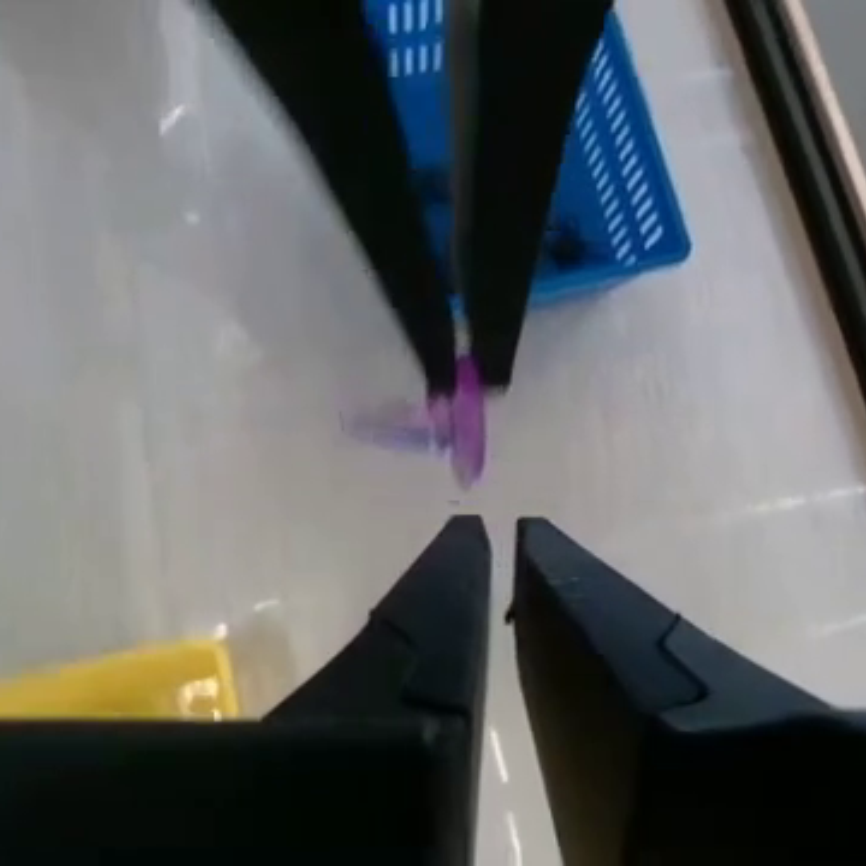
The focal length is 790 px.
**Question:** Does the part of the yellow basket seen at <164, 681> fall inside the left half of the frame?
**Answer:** yes

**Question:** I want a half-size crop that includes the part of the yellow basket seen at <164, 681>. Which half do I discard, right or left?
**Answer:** right

